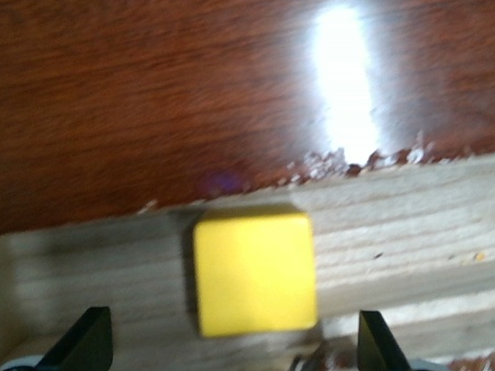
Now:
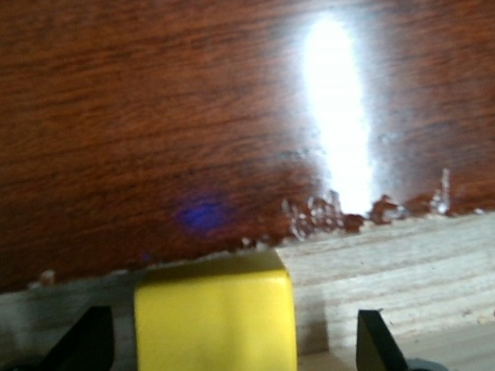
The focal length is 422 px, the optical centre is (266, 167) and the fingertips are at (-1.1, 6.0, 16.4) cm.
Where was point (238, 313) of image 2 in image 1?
[271, 245]
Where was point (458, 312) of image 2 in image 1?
[444, 257]
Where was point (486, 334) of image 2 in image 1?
[466, 272]
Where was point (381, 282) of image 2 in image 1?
[381, 232]
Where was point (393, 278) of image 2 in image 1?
[391, 228]
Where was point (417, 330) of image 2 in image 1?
[410, 271]
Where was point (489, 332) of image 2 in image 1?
[468, 271]
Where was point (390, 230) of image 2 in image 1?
[385, 183]
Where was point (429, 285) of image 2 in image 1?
[420, 235]
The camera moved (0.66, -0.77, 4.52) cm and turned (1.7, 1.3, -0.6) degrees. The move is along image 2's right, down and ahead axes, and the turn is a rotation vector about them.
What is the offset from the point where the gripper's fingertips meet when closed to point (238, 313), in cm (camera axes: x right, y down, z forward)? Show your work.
Same point in image 1: (271, 245)
Lens distortion: small
With the camera's turn undone = (271, 245) rotated by (-1.7, -1.3, 0.6) degrees = (261, 258)
Shift in y = 258 - 313 = -55 px
Pixels from centre = 258 - 167 = 91 px
Depth = (focal length × move down - pixels from centre × move ahead) / shift = (422 × (-0.77) - 91 × 4.52) / (-55) = (-324.94 - 411.32) / (-55) = -736.26 / (-55) = 13.4 cm
Right of the camera = (x - centre x) × depth / focal length = (238 - 266) × 13.4 / 422 = -0.9 cm
Down from the camera = (y - centre y) × depth / focal length = (313 - 167) × 13.4 / 422 = 4.6 cm
Offset = (right, down, depth) - fingertips = (-0.9, 4.6, 13.4) - (-1.1, 6.0, 16.4) = (0.2, -1.4, -3.0) cm
Between the fingers? maybe
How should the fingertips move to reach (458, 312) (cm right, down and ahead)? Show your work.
Same point in image 1: (444, 257)
Lens distortion: small
With the camera's turn undone = (444, 257) rotated by (-1.7, -1.3, 0.6) degrees = (433, 271)
Shift in y = 271 - 312 = -41 px
Pixels from centre = 271 - 167 = 104 px
Depth = (focal length × move down - pixels from centre × move ahead) / shift = (422 × (-0.77) - 104 × 4.52) / (-41) = (-324.94 - 470.08) / (-41) = -795.02 / (-41) = 19.4 cm
Right of the camera ≈ 8.9 cm
Down from the camera ≈ 6.8 cm
Offset = (right, down, depth) - fingertips = (8.9, 6.8, 19.4) - (-1.1, 6.0, 16.4) = (10.0, 0.8, 3.0) cm
Between the fingers? no
